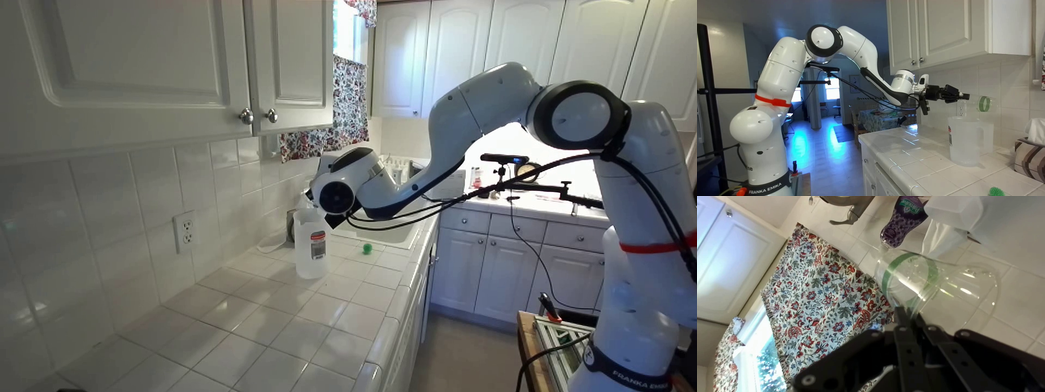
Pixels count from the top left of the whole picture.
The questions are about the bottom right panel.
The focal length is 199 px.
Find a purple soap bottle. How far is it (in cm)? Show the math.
Position in the image: (902, 222)
Edges: (892, 213), (917, 226)
Span in the image = √((917 − 892)² + (226 − 213)²) = 28 px
Physical span ≈ 8.2 cm
Depth = focal length × physical span / span in the image = 199 × 8.2 / 28 = 58.3 cm
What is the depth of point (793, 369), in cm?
66.5
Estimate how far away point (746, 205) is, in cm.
162.4
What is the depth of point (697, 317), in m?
1.49
